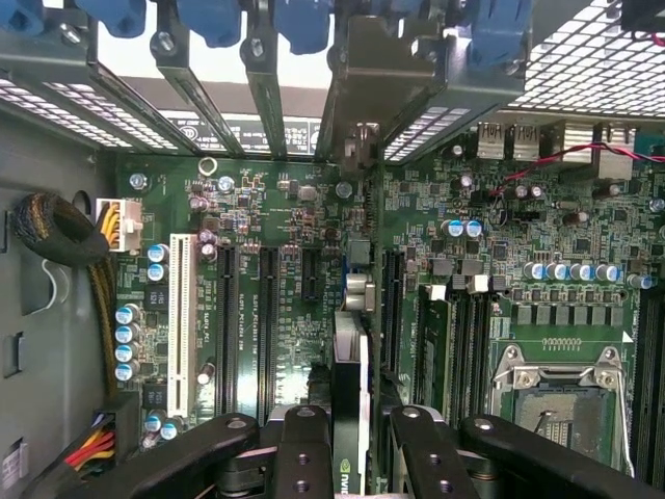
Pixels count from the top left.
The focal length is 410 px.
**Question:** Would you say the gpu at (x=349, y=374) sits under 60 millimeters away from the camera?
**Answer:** no

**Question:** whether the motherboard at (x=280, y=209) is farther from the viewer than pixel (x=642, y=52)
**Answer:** yes

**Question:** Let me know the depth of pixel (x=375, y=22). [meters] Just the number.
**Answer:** 0.092

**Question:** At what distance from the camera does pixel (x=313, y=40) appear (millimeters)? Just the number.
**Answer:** 89

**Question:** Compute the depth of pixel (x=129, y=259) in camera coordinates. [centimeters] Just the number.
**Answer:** 19.8

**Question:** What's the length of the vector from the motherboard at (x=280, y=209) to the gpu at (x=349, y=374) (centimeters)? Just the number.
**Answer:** 10.3

